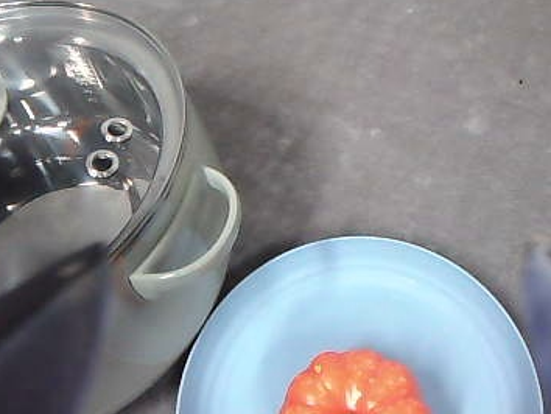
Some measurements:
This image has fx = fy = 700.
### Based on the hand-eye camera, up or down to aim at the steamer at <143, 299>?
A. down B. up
A

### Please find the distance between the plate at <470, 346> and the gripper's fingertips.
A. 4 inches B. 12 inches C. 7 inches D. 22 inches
B

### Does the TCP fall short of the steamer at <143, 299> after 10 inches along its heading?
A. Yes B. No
B

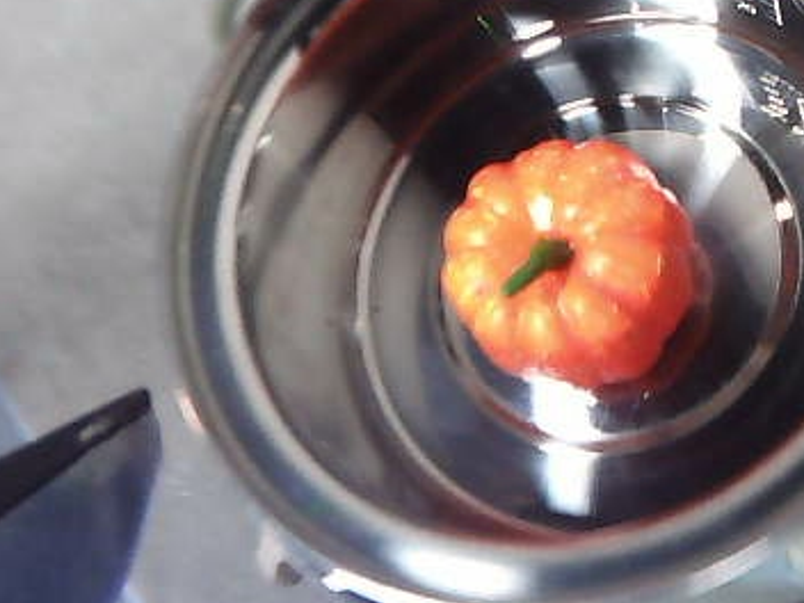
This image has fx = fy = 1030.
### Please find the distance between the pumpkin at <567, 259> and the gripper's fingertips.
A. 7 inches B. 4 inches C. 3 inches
A

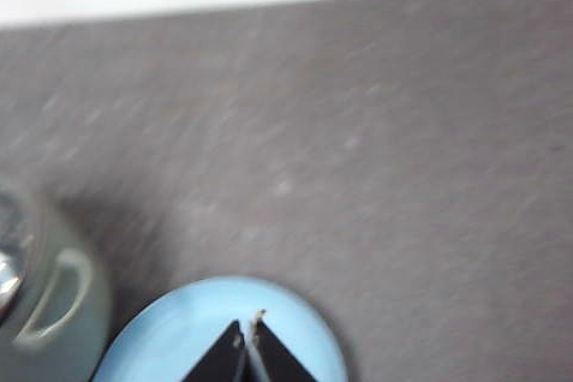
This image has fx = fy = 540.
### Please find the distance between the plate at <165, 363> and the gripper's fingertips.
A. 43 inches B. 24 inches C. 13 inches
C

